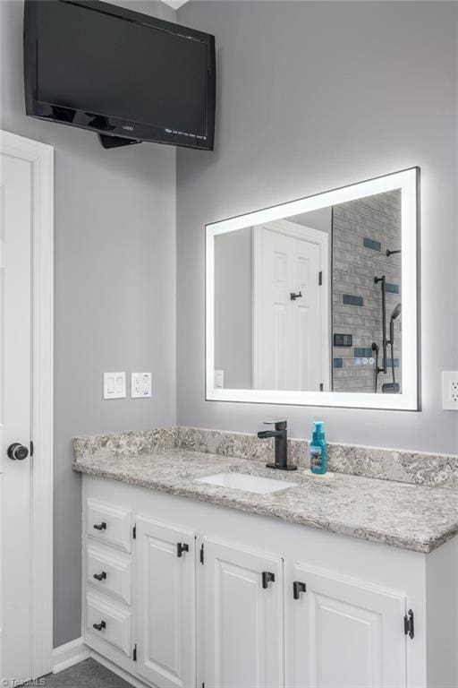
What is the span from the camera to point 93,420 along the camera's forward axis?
229cm

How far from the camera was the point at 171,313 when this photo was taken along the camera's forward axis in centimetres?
264

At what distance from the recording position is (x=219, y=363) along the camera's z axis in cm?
244

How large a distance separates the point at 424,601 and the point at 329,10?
2093 mm

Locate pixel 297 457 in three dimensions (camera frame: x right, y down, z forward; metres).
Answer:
(0.28, 0.46, 2.07)

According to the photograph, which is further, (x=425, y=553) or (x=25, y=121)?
(x=25, y=121)

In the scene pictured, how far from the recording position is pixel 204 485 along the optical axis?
175 centimetres

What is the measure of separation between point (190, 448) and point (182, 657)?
3.12ft

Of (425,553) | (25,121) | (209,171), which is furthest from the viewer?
(209,171)

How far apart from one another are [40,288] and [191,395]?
35.1 inches

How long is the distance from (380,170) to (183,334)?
1230mm

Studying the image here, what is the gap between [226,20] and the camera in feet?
7.95

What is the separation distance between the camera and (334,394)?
6.52 ft

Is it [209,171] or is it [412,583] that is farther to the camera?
[209,171]

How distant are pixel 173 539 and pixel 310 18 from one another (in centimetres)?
210

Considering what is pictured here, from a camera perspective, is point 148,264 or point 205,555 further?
point 148,264

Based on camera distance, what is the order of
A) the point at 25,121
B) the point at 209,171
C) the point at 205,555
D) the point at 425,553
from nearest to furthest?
the point at 425,553 < the point at 205,555 < the point at 25,121 < the point at 209,171

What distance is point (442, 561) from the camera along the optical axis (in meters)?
1.29

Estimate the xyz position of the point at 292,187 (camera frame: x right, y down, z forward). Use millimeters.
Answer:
(264, -655, 2150)

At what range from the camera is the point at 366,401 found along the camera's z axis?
1.89 meters

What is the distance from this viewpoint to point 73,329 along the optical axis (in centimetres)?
222

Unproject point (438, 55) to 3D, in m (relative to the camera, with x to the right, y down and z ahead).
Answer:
(0.70, -0.96, 1.72)

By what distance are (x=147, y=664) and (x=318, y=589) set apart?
90 centimetres
